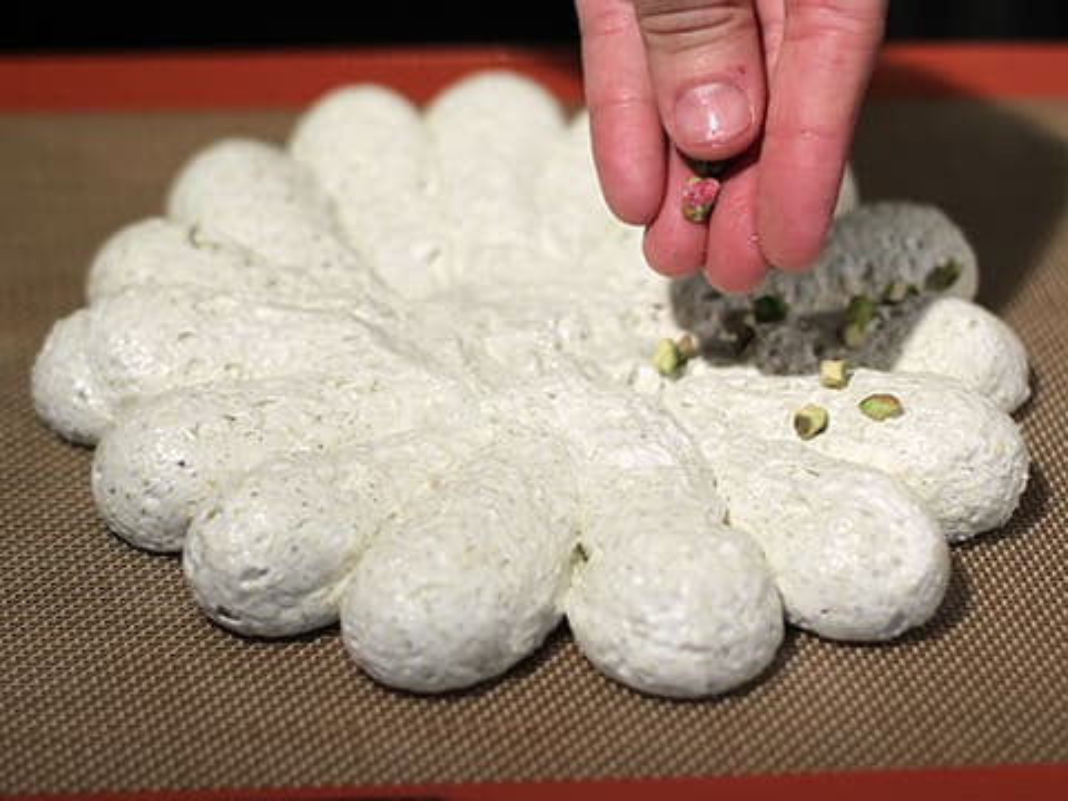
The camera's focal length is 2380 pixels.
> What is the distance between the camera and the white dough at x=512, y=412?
0.493 m
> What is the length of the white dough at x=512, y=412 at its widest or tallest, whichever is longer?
0.200 m
